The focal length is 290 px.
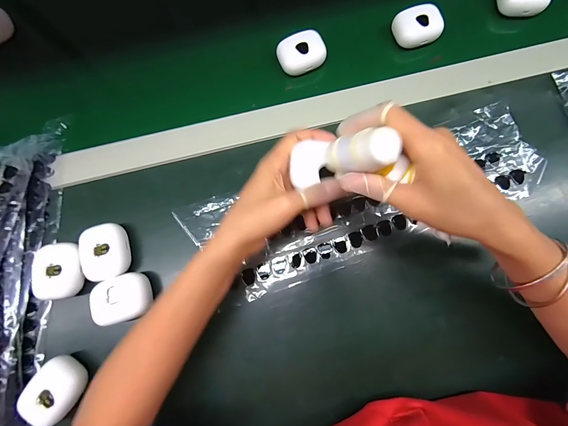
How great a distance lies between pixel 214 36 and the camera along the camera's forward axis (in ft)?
2.875

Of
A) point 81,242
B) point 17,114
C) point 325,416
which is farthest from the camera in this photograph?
point 17,114

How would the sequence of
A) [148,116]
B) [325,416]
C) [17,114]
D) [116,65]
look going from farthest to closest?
1. [148,116]
2. [116,65]
3. [17,114]
4. [325,416]

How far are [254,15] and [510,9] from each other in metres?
0.736

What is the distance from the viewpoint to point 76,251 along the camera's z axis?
32.1 centimetres

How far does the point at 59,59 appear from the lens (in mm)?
664

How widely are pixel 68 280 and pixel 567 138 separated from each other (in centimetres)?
58.4

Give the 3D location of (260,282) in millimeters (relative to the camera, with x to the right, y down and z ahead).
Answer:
(-25, 77, 323)

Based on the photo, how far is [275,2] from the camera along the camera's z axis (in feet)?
2.749

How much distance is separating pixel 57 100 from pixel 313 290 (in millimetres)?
740

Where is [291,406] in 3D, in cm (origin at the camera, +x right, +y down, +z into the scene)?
(0.8, 19.0, 29.1)

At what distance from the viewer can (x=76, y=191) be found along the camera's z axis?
0.365 m

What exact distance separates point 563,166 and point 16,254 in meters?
0.623

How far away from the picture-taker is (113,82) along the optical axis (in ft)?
2.531

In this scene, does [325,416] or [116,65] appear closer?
[325,416]

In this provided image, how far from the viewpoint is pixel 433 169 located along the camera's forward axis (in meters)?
0.180

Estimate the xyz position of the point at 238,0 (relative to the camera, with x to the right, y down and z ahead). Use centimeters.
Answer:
(-13.1, -63.1, 84.1)

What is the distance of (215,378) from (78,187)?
0.905 ft

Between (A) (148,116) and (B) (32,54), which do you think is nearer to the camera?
(B) (32,54)

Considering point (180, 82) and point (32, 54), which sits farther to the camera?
point (180, 82)

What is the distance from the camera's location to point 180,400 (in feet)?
0.932

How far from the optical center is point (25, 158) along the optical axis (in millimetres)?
361

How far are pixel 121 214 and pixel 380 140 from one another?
0.320 metres
